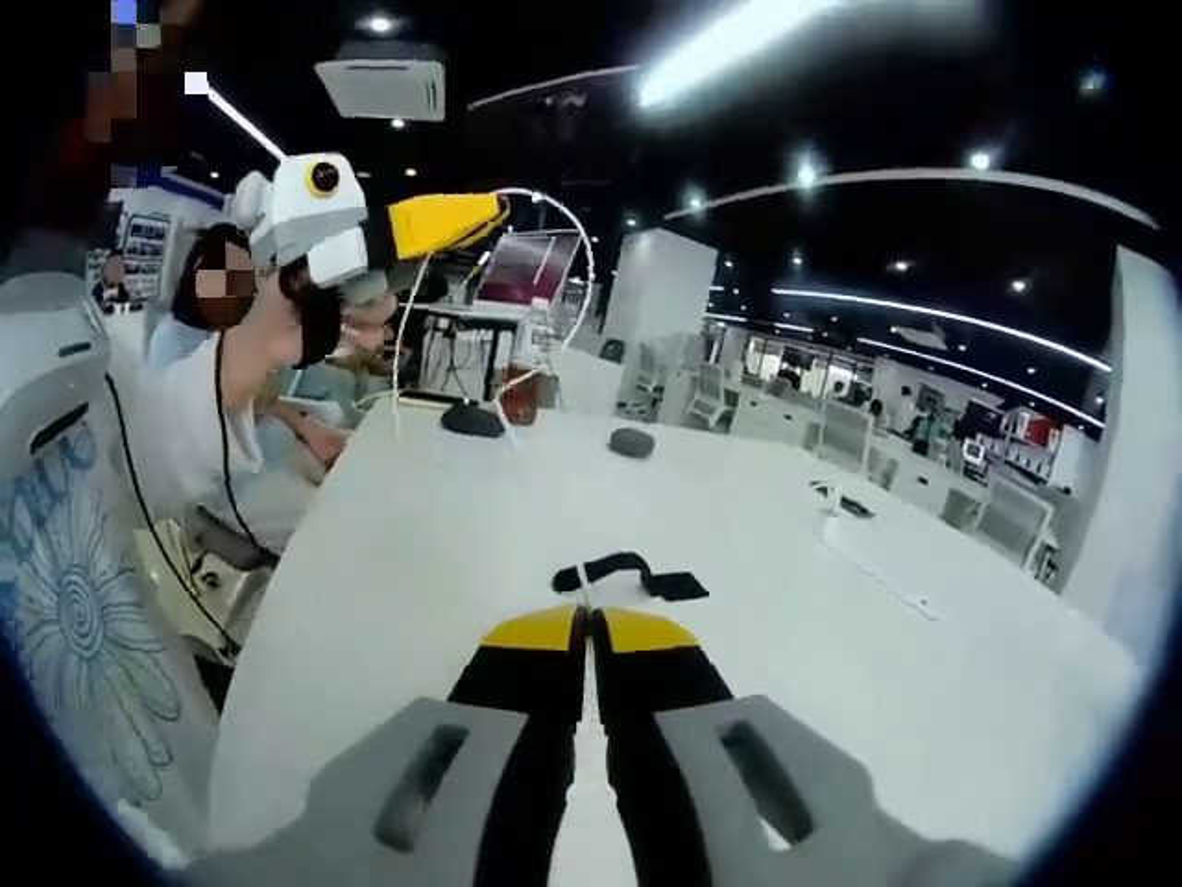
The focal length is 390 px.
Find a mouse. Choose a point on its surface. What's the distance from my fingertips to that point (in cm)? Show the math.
Where the fingertips would meet: at (620, 597), depth ≈ 12.8 cm
Mouse: at (466, 416), depth ≈ 55.7 cm
Ahead = object depth - fingertip depth = 55.7 - 12.8 = 42.9 cm
Right of the fingertips ≈ -19.3 cm
Down from the fingertips ≈ -8.9 cm
Distance = sqrt(ahead^2 + right^2 + down^2) = sqrt(42.9^2 + (-19.3)^2 + (-8.9)^2) = 47.9 cm
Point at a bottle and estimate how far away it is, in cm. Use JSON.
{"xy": [530, 342], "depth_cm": 61.3}
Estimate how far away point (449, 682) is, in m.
0.161
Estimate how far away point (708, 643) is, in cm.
23.1
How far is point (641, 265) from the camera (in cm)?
465.4
